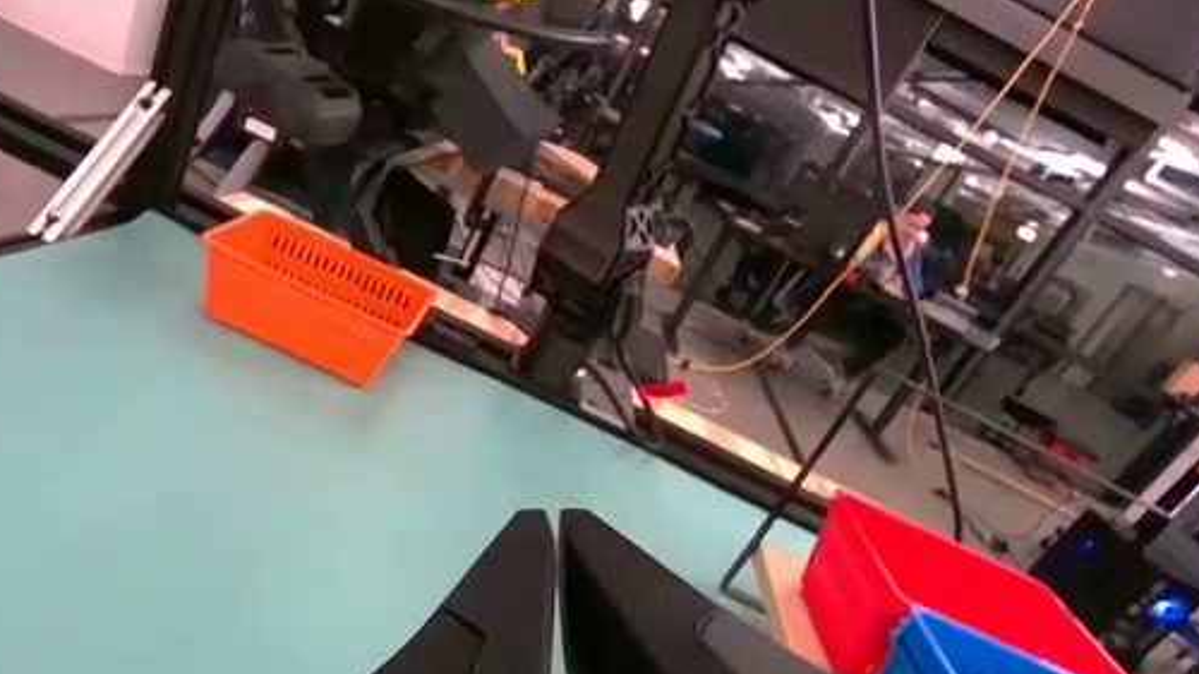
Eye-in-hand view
Moving the red basket @ 929,581 over to the orange basket @ 305,293 requires a horizontal shift in the frame to the left.
For the orange basket @ 305,293 to get to the blue basket @ 989,672, it must be dragged across the image to the right.
the on-screen vertical direction for getting the blue basket @ 989,672 to the orange basket @ 305,293 is up
In this shot, the vertical image direction of the red basket @ 929,581 with respect to the orange basket @ 305,293 is down.
